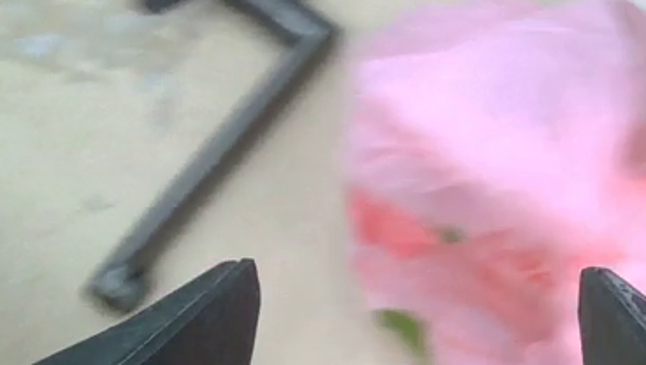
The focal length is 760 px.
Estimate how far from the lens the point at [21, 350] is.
0.417 metres.
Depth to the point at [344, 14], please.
0.458 metres.
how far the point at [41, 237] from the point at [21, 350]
0.059 metres.
